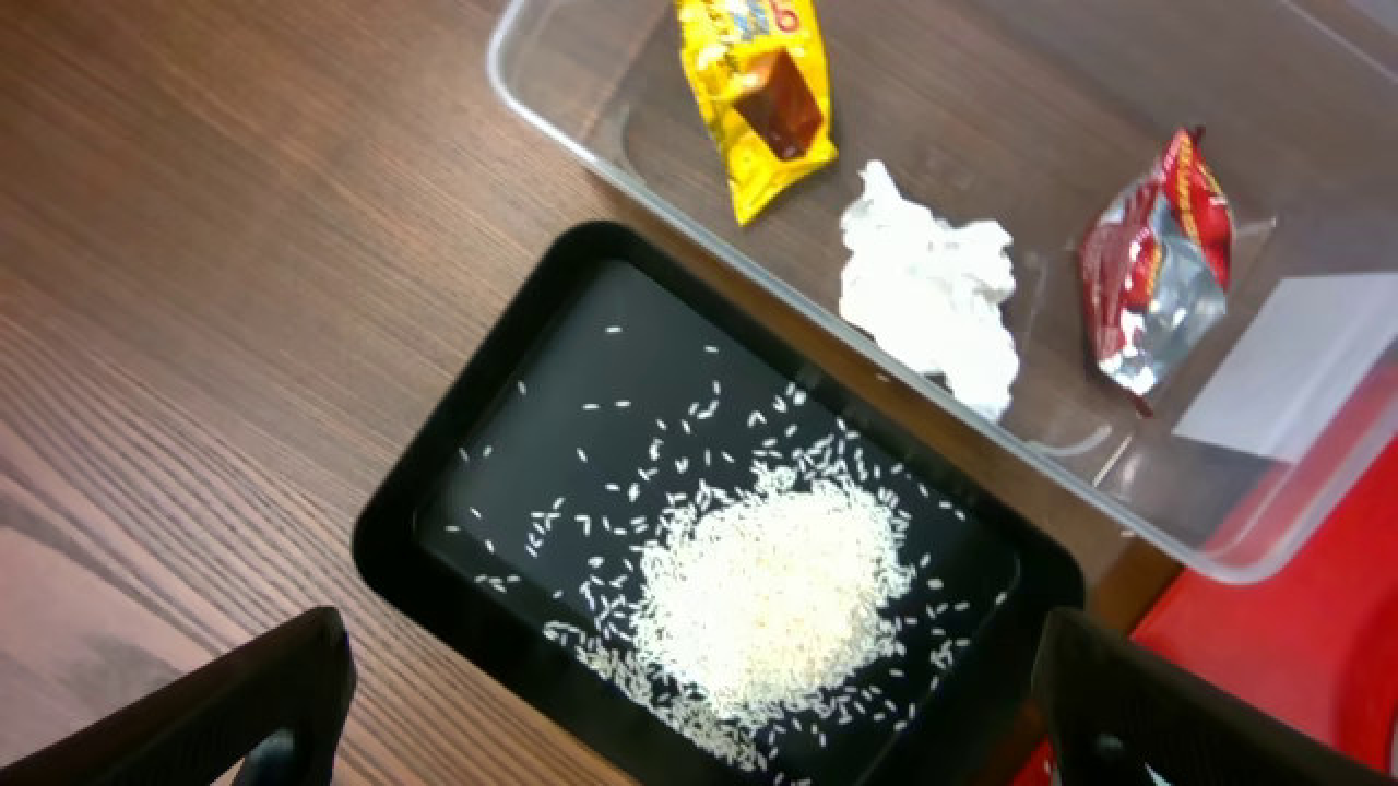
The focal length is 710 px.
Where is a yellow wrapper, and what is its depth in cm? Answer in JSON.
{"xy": [754, 44], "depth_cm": 27.3}
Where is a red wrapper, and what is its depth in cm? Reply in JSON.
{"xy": [1158, 243], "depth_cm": 27.8}
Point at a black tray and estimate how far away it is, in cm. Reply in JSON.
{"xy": [614, 335], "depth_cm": 33.1}
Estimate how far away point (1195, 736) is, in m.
0.066
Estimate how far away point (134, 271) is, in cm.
33.7
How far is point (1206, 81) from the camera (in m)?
0.322
